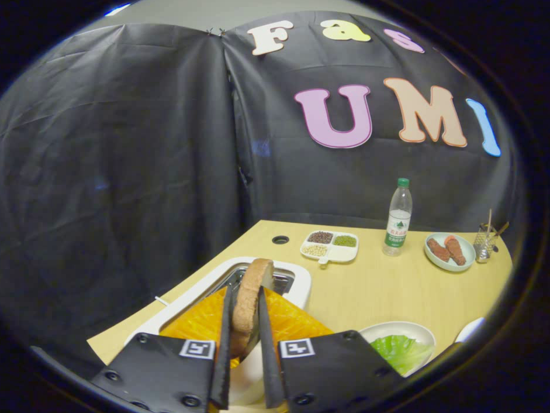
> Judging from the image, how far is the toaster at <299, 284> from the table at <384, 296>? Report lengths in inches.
11.4in
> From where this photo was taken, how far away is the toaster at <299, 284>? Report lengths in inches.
7.4in
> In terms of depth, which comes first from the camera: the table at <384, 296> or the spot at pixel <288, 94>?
the table at <384, 296>
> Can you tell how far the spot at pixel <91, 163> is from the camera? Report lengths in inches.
14.5in
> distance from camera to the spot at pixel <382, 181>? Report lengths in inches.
28.8in
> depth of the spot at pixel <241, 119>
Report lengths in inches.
35.3in
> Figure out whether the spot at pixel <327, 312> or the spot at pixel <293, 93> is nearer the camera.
the spot at pixel <327, 312>
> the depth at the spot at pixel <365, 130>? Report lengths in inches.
27.7in
